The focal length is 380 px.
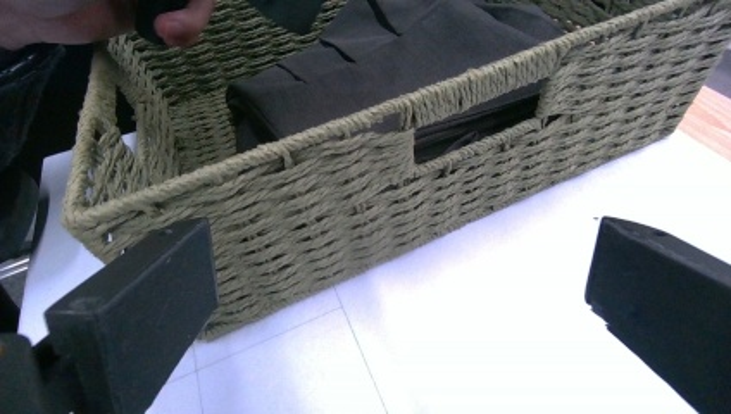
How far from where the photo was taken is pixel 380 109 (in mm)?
161

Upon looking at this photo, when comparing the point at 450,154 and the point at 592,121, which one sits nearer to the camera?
the point at 450,154

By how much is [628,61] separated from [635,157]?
0.105 metres

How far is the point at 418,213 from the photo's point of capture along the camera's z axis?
0.219 metres

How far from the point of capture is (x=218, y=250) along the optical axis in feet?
0.577

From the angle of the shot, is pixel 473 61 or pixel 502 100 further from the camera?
pixel 473 61

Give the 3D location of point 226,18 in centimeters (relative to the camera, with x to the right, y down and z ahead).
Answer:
(-12.6, -17.2, 34.0)

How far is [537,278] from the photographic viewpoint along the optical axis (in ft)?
0.763

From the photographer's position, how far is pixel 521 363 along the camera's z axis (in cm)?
20.4

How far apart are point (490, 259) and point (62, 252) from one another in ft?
1.016

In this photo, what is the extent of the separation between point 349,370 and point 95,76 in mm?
225

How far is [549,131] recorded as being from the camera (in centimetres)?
22.3

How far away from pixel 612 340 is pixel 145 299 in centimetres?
23.4

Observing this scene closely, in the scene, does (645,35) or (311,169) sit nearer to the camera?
(311,169)

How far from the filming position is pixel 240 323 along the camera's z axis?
224 mm

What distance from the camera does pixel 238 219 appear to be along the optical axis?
6.62 inches

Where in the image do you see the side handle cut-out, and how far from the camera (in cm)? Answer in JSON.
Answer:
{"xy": [478, 121], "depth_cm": 22.5}

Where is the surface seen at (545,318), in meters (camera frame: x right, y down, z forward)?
(0.105, 0.065, 0.218)
